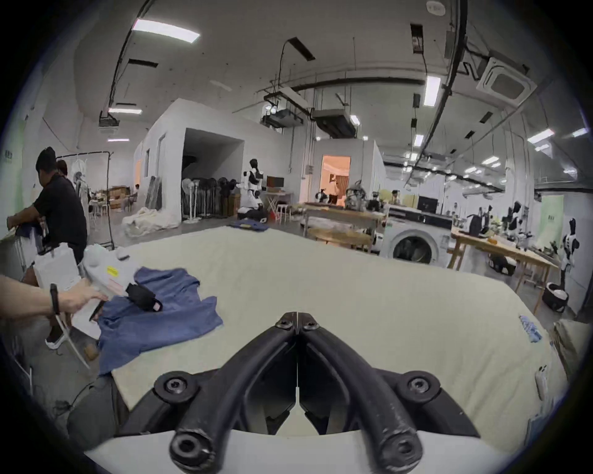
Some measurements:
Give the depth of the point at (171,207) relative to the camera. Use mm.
The point at (171,207) sits about 3504 millimeters away.
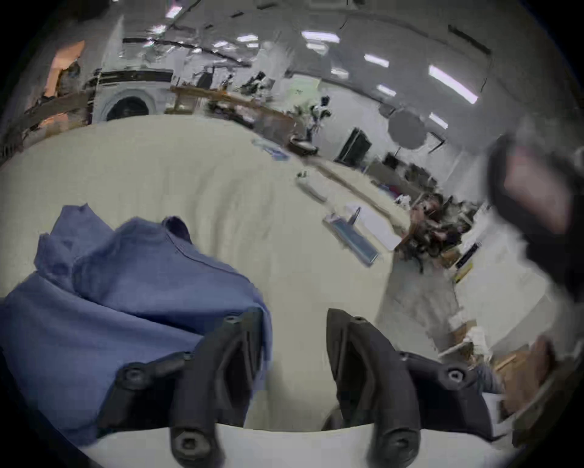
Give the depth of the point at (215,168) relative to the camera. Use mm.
The point at (215,168) sits about 381 millimeters away.
